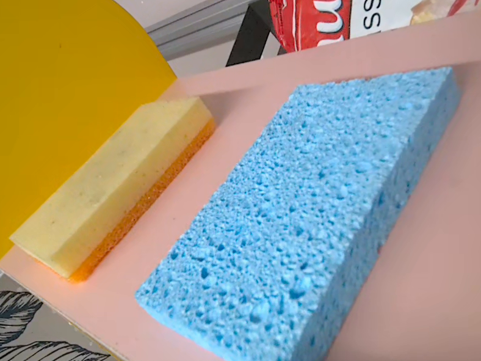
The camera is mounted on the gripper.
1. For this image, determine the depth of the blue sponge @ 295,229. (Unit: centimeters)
13.2 centimeters
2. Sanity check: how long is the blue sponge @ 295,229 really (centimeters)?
11.5 centimeters
